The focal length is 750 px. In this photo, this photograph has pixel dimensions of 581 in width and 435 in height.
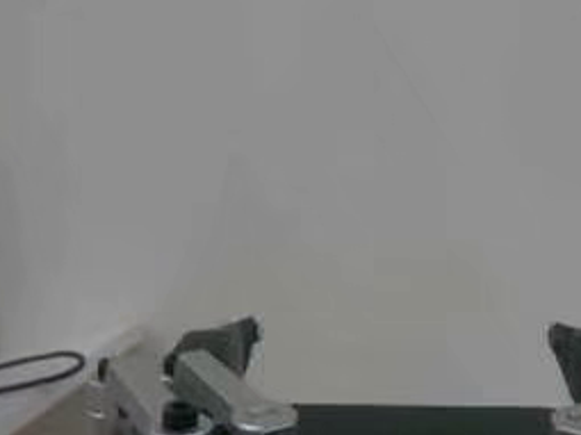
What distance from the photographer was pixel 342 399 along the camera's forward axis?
2.317 feet

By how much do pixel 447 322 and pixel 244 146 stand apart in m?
0.24

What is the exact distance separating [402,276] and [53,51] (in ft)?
1.28

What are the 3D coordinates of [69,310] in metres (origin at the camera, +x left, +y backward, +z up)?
(0.207, -0.753, -0.087)

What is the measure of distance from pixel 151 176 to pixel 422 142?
0.839 feet

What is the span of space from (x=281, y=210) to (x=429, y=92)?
17.3 centimetres

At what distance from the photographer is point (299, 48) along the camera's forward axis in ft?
2.23

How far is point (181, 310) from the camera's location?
73.0 centimetres

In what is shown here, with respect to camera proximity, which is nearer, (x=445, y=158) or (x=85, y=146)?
(x=445, y=158)

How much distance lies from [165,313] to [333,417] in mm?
572

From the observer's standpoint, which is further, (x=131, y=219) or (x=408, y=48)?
(x=131, y=219)

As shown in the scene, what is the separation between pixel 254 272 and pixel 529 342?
259 millimetres

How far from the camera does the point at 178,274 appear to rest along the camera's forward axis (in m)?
0.73

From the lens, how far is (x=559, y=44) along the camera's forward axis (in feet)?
2.06

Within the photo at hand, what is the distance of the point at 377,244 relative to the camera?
68.3 centimetres

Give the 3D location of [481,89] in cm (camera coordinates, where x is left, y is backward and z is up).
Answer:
(-17.1, -64.7, 11.3)

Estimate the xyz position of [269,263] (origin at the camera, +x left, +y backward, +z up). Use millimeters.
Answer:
(17, -706, -41)

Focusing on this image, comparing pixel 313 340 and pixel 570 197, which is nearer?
pixel 570 197

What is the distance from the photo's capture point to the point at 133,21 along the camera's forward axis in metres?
0.71

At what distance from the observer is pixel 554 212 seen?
646mm

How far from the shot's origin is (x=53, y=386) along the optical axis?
559mm
